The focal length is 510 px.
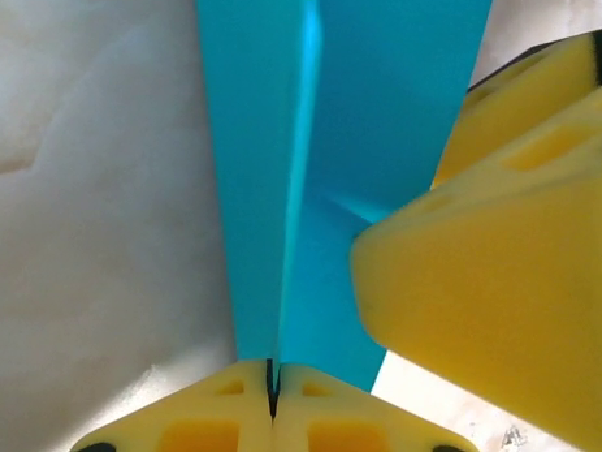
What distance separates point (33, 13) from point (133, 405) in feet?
0.25

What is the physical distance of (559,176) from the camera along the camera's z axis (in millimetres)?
51

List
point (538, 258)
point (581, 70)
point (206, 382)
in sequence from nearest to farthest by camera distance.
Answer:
point (538, 258) < point (206, 382) < point (581, 70)

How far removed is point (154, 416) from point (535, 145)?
6.2 centimetres

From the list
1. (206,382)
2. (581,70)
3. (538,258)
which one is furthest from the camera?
(581,70)

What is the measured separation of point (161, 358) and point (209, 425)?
38 mm

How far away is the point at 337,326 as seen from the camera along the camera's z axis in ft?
0.36

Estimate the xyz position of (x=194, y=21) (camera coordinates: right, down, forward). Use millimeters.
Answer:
(-21, -41, 100)

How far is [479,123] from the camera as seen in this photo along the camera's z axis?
10.6 cm

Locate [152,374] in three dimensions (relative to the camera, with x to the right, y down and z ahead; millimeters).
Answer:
(-31, 31, 105)

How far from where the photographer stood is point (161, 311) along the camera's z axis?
10.4cm

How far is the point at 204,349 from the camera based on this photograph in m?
0.11

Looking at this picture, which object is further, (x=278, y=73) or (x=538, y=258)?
(x=278, y=73)

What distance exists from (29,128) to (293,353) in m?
0.07

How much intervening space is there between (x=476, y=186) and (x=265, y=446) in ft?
0.13

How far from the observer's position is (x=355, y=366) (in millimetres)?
114

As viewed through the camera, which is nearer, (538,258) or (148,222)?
(538,258)

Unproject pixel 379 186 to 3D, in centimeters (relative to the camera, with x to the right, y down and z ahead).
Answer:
(1.6, -0.8, 10.6)

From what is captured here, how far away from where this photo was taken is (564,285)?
0.05 m

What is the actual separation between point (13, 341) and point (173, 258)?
3.3 cm

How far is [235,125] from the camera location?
9.3 cm

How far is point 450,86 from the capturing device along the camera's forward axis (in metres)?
0.11
